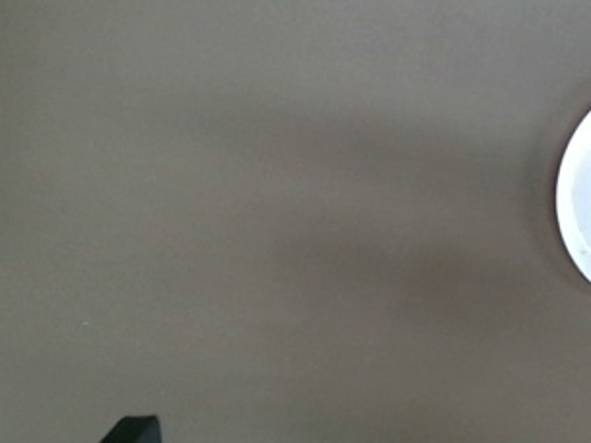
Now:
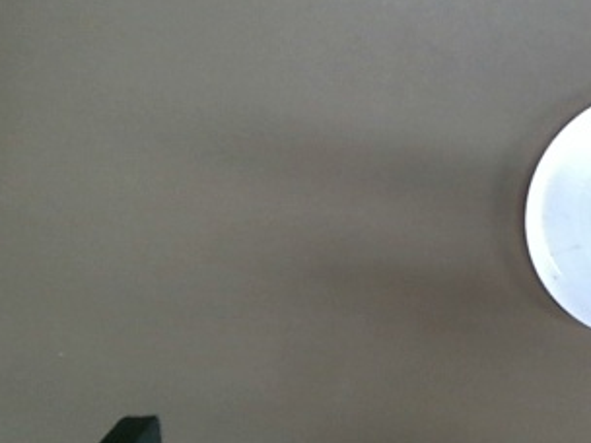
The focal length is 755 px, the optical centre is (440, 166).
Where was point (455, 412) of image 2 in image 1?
[480, 386]
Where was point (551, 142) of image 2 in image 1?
[583, 118]
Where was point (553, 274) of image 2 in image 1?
[582, 250]
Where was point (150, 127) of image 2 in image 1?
[178, 96]
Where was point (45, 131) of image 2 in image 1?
[70, 98]
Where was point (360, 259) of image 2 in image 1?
[388, 232]
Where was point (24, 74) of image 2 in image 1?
[49, 41]
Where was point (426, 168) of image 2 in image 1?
[457, 141]
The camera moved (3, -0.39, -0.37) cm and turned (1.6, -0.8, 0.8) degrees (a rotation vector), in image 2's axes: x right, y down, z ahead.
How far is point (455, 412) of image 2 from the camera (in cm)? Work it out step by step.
Match in image 1: (480, 386)
Lens distortion: small
Corrected for the turn = (480, 386) rotated by (-1.6, 0.8, -0.8) degrees = (494, 409)
Disparity in x = 494 - 455 = 39 px
Pixels from centre = 494 - 440 = 54 px
Depth = (focal length * move right - pixels from centre * move ahead) / disparity = (755 * 3 - 54 * (-0.37)) / 39 = (2265 - (-19.98)) / 39 = 2284.98 / 39 = 58.6 cm
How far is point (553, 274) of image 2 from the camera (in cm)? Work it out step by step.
Match in image 1: (582, 250)
Lens distortion: small
Corrected for the turn = (582, 250) rotated by (-1.6, 0.8, -0.8) degrees = (595, 270)
Disparity in x = 595 - 553 = 42 px
Pixels from centre = 595 - 440 = 155 px
Depth = (focal length * move right - pixels from centre * move ahead) / disparity = (755 * 3 - 155 * (-0.37)) / 42 = (2265 - (-57.35)) / 42 = 2322.35 / 42 = 55.3 cm
